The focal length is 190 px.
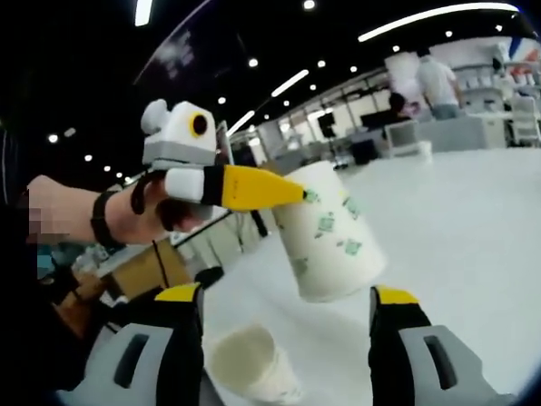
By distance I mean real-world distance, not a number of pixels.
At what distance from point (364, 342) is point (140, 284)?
1950 mm

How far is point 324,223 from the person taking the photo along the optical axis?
0.112 m

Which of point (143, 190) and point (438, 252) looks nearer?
point (143, 190)

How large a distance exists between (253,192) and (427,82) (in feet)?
8.418

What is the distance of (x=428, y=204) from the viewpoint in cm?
37.9

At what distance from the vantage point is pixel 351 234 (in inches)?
4.32

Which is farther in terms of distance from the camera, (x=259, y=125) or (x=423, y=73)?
(x=259, y=125)

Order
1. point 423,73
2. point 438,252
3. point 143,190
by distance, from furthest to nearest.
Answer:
1. point 423,73
2. point 438,252
3. point 143,190

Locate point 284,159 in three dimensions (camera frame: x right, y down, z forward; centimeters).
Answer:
(36.7, -115.6, 501.8)

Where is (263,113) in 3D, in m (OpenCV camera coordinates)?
(-0.233, -2.646, 5.253)

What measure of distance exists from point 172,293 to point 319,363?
8.27 inches

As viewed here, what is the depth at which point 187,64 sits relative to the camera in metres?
0.481

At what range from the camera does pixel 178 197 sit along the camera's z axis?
0.416 feet

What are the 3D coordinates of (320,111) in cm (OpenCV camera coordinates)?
(134.9, -253.0, 474.7)

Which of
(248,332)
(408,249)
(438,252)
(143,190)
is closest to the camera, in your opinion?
(143,190)

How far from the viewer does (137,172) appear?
4483mm

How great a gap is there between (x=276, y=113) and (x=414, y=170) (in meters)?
5.154

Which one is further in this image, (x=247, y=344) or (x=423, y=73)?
(x=423, y=73)

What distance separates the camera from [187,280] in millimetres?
1721

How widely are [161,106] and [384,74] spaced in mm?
5588

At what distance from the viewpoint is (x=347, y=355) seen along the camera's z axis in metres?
0.170

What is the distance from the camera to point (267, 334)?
0.151 meters
